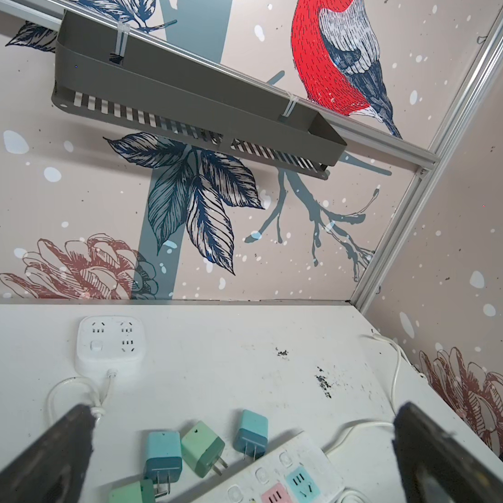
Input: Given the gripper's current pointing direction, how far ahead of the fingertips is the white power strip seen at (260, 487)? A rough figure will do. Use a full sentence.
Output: The gripper's remaining advance to be level with the white power strip seen at (260, 487) is 14 centimetres.
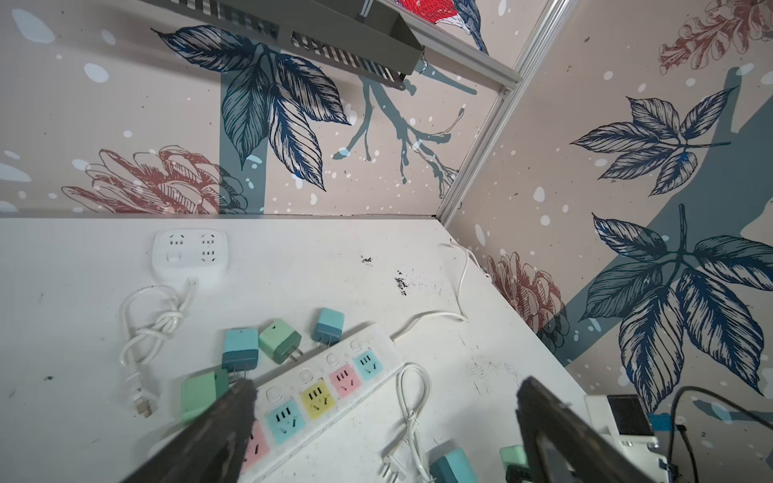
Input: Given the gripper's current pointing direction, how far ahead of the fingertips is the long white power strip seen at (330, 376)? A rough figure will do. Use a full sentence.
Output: The gripper's remaining advance to be level with the long white power strip seen at (330, 376) is 19 centimetres.
